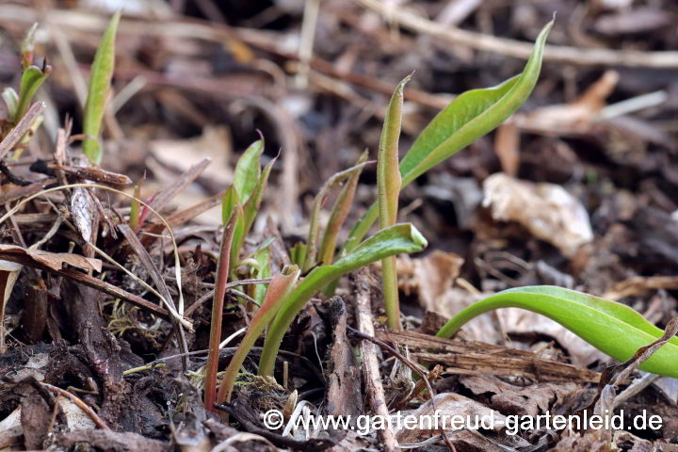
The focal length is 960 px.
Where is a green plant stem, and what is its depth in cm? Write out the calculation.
Location: (330, 272)
Endpoints: (259, 361), (408, 223)
Size in the image = sqrt((408 - 259)^2 + (361 - 223)^2) = 203 px
Physical size ≈ 5.6 cm
Distance from the camera = focal length * physical size / size in the image = 960 * 5.6 / 203 = 26.5 cm
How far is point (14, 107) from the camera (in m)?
0.33
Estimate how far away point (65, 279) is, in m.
0.31
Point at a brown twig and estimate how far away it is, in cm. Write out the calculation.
Location: (78, 404)
Endpoints: (40, 381), (109, 428)
Size in the image = sqrt((109 - 40)^2 + (428 - 381)^2) = 83 px
Physical size ≈ 2.5 cm
Distance from the camera = focal length * physical size / size in the image = 960 * 2.5 / 83 = 28.9 cm
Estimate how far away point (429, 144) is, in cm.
32.2
